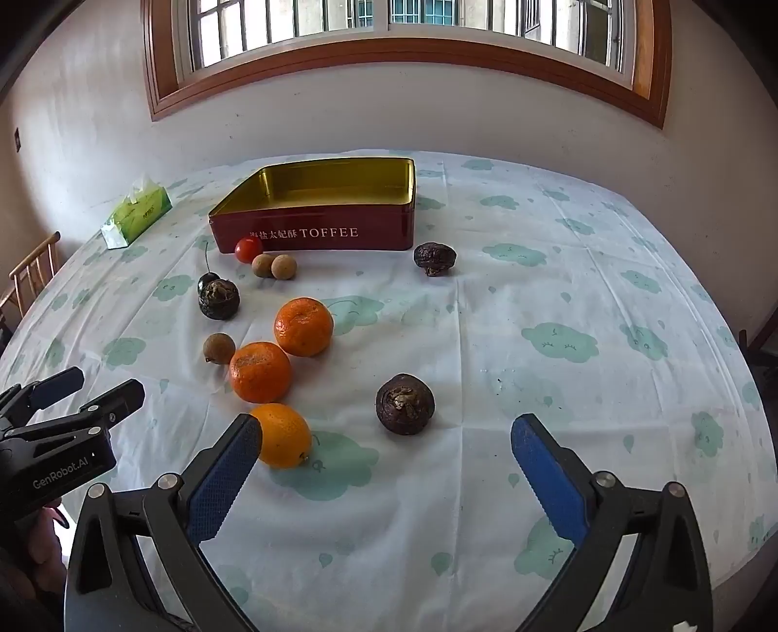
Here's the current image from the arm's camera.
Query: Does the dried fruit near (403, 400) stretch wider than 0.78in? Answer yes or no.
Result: yes
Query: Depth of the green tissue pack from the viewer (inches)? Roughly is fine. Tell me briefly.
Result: That's 15in.
